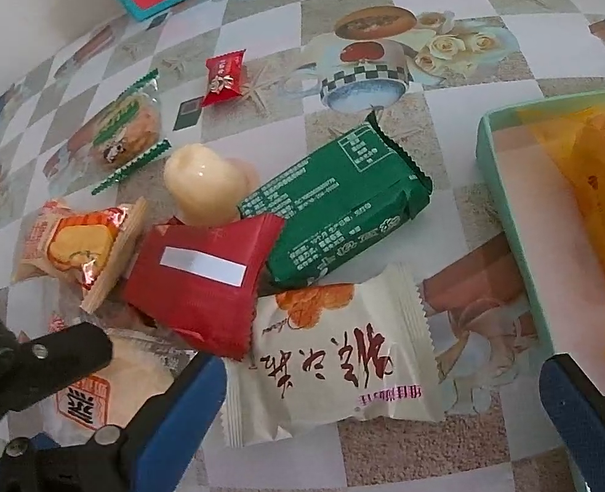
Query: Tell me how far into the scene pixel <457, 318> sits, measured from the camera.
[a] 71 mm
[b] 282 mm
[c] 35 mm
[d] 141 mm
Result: [d] 141 mm
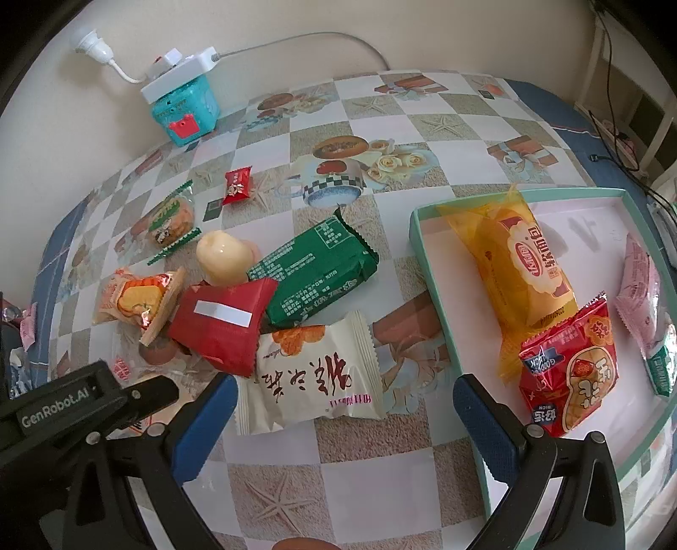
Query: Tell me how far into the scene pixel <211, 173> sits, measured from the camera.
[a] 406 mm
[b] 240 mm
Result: [b] 240 mm
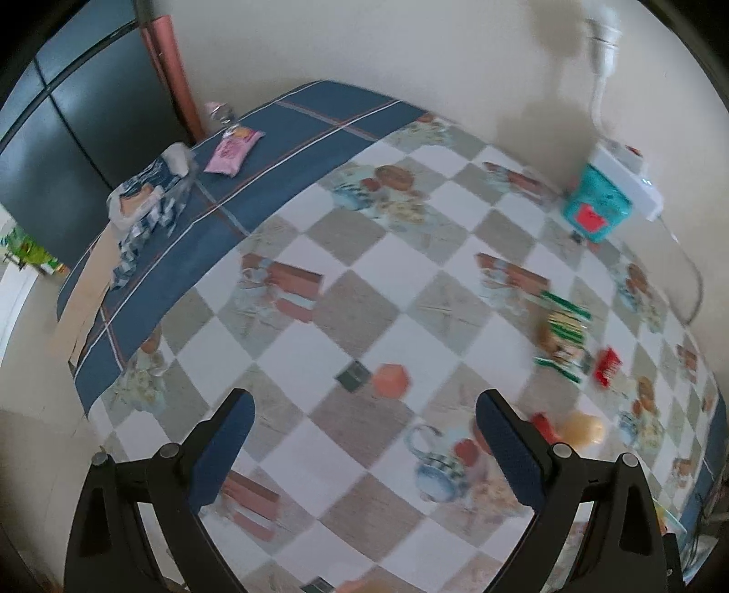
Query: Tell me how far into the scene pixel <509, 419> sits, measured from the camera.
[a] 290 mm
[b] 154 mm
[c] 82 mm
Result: [c] 82 mm
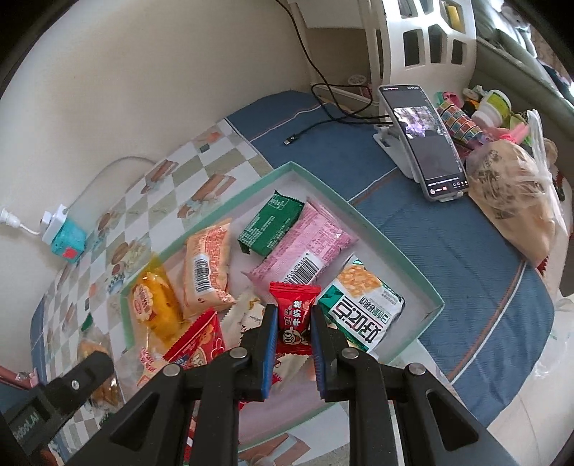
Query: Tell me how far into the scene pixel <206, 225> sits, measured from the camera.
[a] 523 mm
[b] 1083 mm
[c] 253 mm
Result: [c] 253 mm
